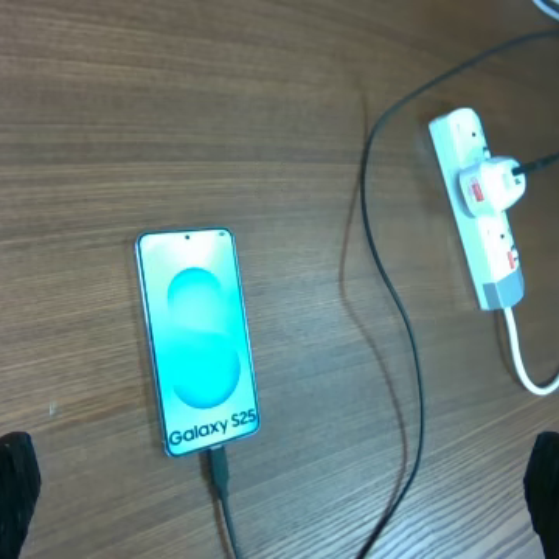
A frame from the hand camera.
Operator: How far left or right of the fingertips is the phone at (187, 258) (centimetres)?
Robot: Left 6.6 centimeters
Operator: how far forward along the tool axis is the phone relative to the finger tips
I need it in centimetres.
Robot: 23.6 centimeters
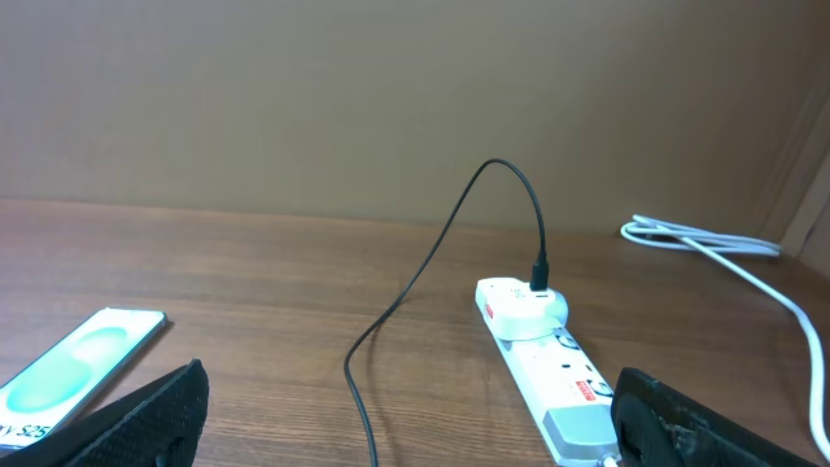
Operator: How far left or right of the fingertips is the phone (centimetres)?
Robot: Left 26.3 centimeters
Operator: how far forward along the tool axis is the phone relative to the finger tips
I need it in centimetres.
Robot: 14.9 centimeters
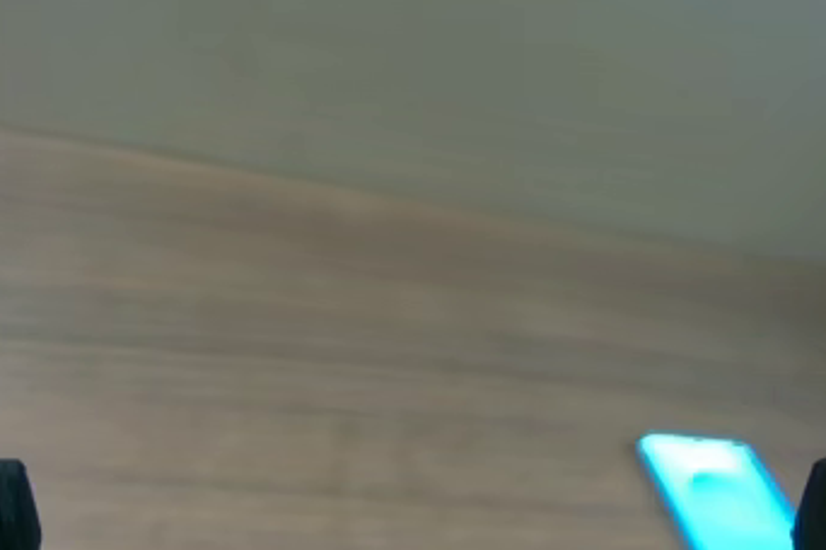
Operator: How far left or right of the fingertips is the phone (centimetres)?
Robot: Right 15.5 centimeters
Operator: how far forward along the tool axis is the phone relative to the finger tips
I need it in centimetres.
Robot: 21.9 centimeters
